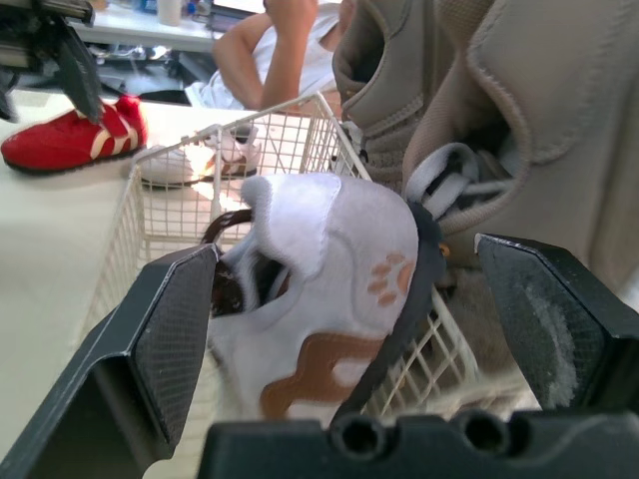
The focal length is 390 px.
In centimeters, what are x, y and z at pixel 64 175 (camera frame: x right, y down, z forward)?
(-30.2, -7.4, 45.6)

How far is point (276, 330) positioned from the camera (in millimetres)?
121

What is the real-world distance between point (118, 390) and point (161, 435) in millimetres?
13

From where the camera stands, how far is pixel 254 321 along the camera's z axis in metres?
0.124

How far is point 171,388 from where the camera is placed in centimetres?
7.0

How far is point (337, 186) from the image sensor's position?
12.0cm

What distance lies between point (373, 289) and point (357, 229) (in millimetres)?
19

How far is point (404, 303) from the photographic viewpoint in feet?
0.404

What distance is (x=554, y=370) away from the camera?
7.0cm

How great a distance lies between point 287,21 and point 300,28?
3.1 centimetres

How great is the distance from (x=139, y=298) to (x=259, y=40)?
3.712 ft

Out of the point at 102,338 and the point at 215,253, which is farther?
the point at 215,253

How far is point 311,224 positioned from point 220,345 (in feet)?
0.174

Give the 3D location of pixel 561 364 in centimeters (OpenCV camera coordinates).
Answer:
(4.4, 2.3, 6.8)

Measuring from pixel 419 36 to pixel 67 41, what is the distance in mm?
216

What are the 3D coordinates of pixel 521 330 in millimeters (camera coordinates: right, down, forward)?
(43, 20, 81)

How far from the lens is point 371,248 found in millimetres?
117

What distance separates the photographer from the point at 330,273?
11.4 centimetres

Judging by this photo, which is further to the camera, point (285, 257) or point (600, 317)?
point (285, 257)

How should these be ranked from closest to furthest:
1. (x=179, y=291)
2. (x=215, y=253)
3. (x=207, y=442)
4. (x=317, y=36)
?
(x=207, y=442)
(x=179, y=291)
(x=215, y=253)
(x=317, y=36)

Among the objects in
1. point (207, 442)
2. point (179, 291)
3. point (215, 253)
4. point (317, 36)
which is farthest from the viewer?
point (317, 36)

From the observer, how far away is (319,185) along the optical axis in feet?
0.391
